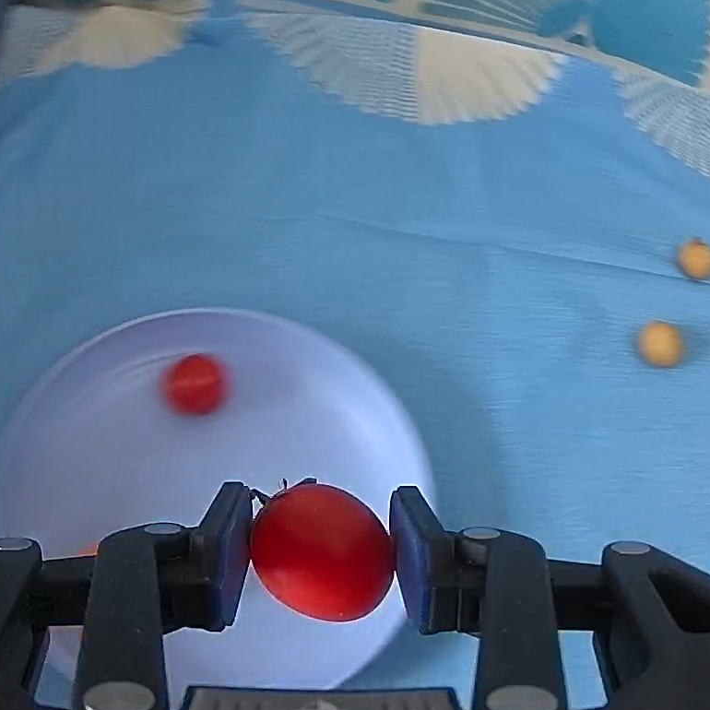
Q: Hey, how wide's the small red tomato in mm? Answer in JSON.
A: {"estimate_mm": 32}
Q: Out of the blue cloth and the pale plate, which is closer in? Answer in JSON.
A: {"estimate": "pale plate"}
